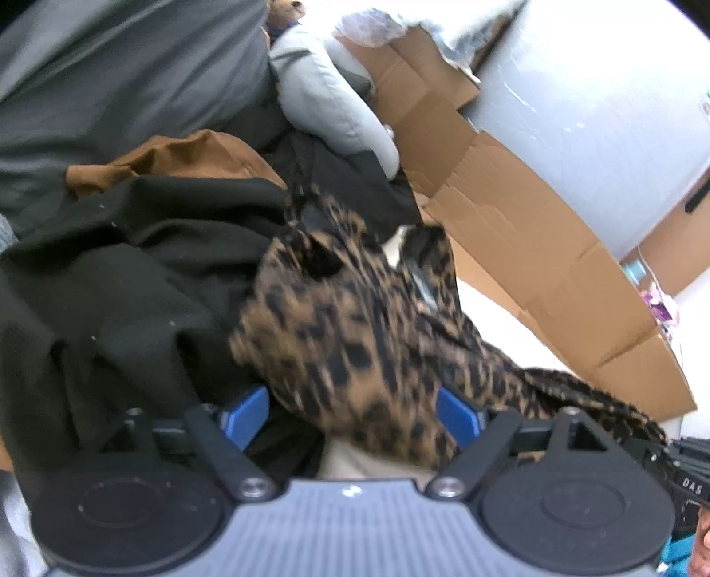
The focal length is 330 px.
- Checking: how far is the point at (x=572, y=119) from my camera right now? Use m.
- around 0.389 meters
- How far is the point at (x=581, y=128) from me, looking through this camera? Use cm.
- around 39.0 centimeters
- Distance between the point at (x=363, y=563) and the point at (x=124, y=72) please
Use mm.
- around 396 millimeters
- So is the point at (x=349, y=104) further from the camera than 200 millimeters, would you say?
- yes
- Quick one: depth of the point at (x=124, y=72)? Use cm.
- around 20.7 centimeters
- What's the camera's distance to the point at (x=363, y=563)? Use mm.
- around 41 millimeters
